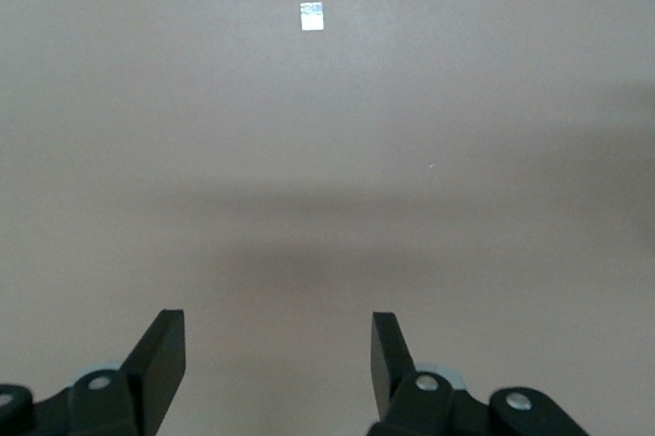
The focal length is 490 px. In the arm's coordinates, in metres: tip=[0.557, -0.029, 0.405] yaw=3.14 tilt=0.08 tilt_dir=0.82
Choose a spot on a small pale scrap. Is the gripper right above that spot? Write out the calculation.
Small pale scrap: at (311, 9)
Going straight down, the gripper lands at: (318, 151)
Offset right in the image ≈ -0.005 m
Offset up in the image ≈ 0.163 m
Image right, in the arm's axes = (cos(yaw), sin(yaw)) = (cos(3.14), sin(3.14)) = (-1.000, 0.002)
Image up, in the arm's axes = (-sin(yaw), cos(yaw)) = (-0.002, -1.000)
Move = offset right * image right + offset up * image up = -0.005 * (-1.000, 0.002) + 0.163 * (-0.002, -1.000) = (0.005, -0.163) m
Goal = tip + move = (0.557, -0.029) + (0.005, -0.163) = (0.562, -0.192) m
Length of the move = sqrt(0.005^2 + (-0.163)^2) = 0.163 m
Lined up (within 0.02 m)? 0.163 >= 0.02, so no
